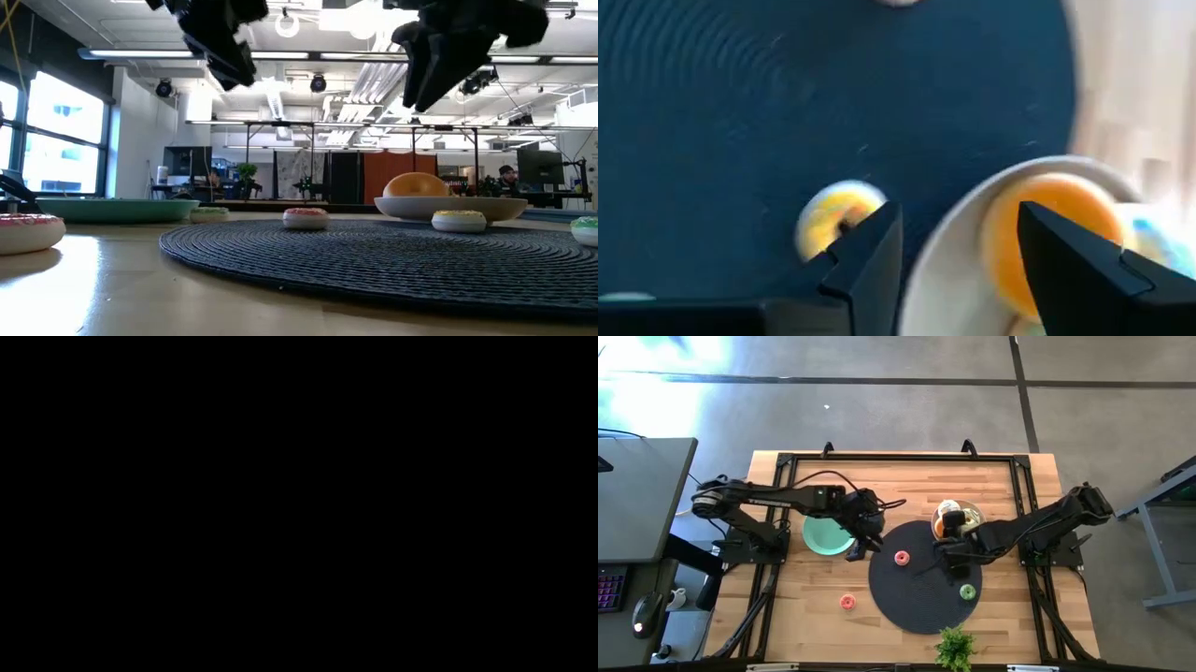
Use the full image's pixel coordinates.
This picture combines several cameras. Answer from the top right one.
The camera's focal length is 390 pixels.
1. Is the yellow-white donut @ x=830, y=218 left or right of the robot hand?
Left for the yellow-white donut @ x=830, y=218.
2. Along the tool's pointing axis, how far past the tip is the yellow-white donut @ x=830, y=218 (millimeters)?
The yellow-white donut @ x=830, y=218: 75 mm.
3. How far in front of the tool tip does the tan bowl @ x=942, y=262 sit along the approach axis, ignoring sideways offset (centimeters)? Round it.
That'd be 8 cm.
